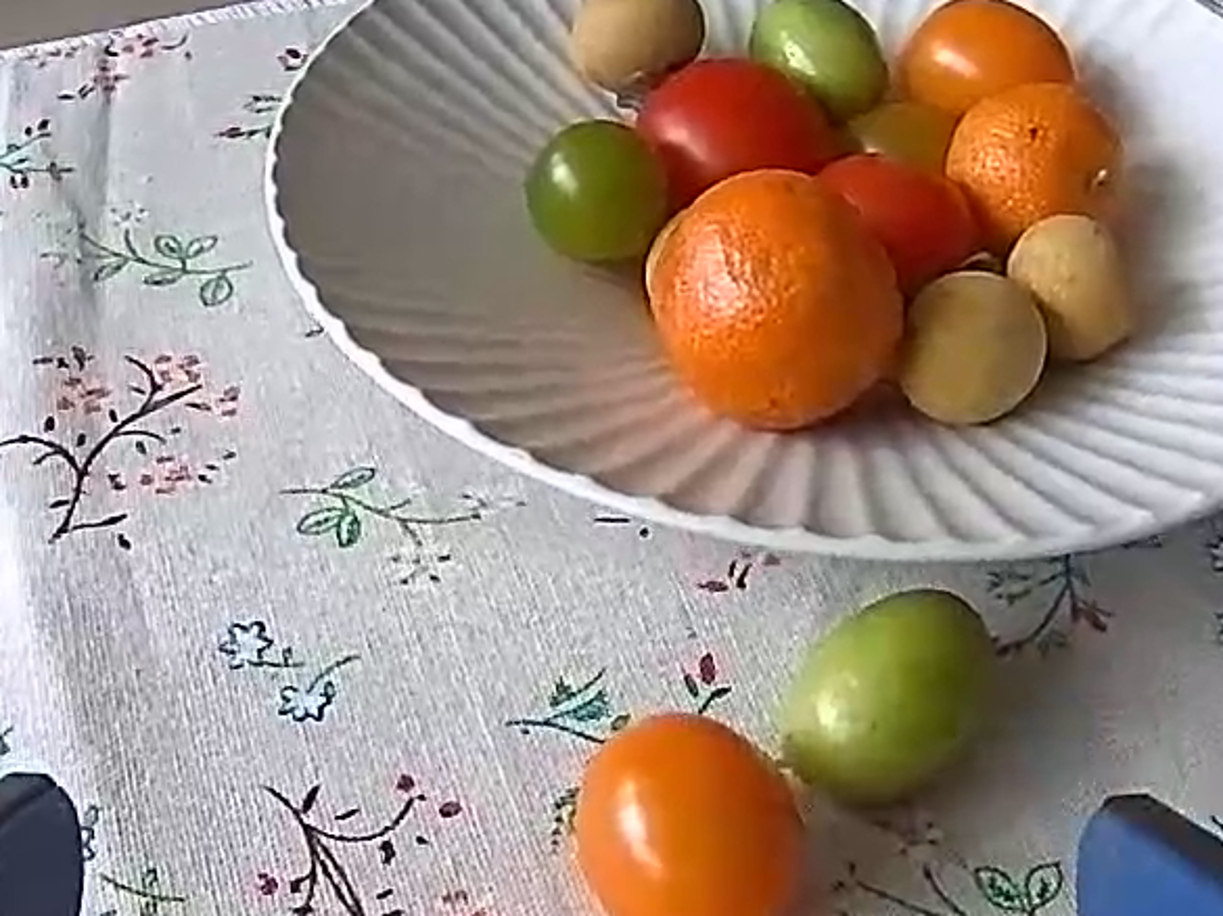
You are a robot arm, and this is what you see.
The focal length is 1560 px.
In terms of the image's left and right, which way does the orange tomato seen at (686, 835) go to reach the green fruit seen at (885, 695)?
right
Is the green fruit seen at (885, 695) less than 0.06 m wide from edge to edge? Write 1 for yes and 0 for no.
1
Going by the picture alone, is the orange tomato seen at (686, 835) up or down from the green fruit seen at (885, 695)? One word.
down
